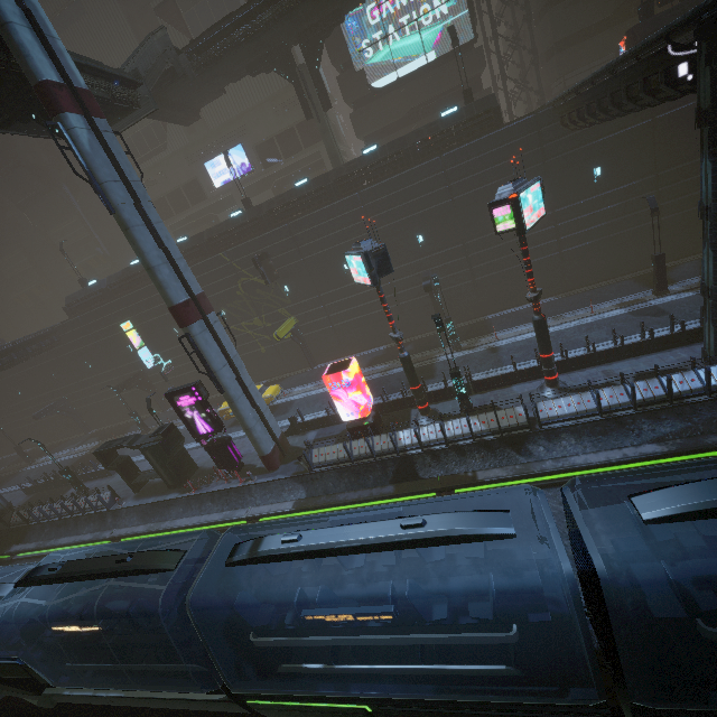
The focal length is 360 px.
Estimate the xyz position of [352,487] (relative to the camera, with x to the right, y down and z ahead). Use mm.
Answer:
(-304, 6390, 17703)

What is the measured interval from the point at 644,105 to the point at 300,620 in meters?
21.4

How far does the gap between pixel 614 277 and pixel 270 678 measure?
29.7 m

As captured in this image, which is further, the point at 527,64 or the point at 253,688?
the point at 527,64

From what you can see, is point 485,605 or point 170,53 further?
point 170,53

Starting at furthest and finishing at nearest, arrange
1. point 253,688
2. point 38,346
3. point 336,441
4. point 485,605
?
point 38,346
point 336,441
point 253,688
point 485,605

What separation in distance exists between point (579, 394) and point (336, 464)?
11635 mm

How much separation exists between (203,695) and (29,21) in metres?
22.8

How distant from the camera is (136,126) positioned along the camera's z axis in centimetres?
4134

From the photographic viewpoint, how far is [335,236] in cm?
2745

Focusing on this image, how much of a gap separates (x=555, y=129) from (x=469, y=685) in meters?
27.5

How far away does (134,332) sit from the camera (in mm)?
34125

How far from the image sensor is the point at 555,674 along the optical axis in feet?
23.6

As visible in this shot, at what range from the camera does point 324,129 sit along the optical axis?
27000 millimetres

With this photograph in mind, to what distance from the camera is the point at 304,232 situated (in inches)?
1091

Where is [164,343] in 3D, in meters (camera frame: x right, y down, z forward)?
(-18.98, -1.48, 35.00)

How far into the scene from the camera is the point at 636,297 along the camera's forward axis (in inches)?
864

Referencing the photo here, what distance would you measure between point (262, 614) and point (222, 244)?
1110 inches

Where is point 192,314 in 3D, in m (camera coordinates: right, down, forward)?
(-7.86, -2.09, 16.94)

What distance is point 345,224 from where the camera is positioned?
2692cm

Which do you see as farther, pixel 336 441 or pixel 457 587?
pixel 336 441

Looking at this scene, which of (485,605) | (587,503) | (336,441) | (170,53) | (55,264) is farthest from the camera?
(55,264)

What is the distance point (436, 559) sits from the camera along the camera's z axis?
7902 mm
